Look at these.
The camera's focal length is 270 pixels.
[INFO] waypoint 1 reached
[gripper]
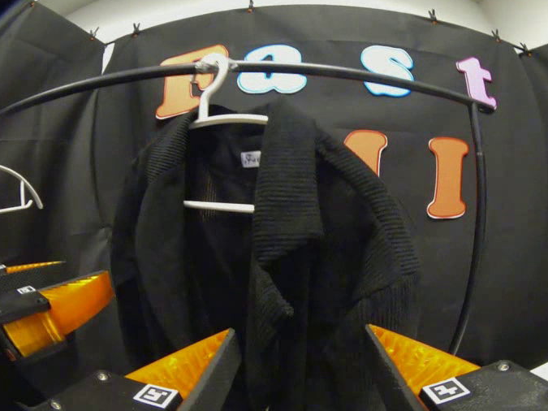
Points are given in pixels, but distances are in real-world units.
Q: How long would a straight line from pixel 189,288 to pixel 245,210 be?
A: 12.8 cm
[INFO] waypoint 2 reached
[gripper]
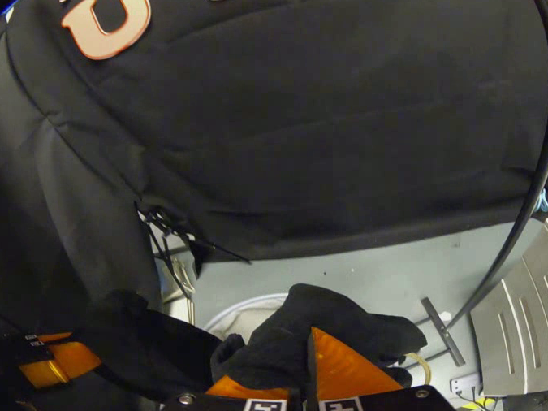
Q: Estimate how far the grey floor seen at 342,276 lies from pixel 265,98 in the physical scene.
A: 93.1 cm
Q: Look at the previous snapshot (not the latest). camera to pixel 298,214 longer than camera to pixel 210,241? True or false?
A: false
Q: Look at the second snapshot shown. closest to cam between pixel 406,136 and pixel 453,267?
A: pixel 406,136
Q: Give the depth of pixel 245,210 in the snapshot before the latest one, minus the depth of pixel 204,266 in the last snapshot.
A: -110.5 cm
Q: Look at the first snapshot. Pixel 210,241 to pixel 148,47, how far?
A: 111.9 cm
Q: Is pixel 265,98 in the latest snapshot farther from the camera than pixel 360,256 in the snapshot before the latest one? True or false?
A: true
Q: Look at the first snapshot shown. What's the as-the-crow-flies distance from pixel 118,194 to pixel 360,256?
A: 93.2 cm
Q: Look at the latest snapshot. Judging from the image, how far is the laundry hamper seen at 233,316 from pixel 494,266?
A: 58.3 cm
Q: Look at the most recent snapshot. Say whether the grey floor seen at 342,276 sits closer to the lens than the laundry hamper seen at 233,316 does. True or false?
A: false
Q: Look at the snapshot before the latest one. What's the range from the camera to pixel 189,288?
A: 27.6 cm
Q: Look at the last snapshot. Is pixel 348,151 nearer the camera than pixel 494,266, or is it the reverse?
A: pixel 494,266
